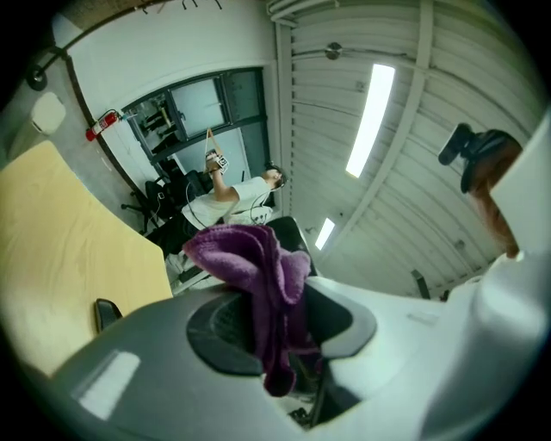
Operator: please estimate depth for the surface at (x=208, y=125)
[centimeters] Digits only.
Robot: 157.9
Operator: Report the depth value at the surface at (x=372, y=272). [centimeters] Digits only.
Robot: 206.1
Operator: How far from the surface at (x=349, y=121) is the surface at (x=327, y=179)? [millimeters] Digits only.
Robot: 982
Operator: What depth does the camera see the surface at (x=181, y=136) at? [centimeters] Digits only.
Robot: 141.6
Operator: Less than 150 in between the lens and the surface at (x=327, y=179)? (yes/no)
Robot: Yes.
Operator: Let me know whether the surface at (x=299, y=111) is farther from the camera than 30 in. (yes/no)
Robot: Yes.
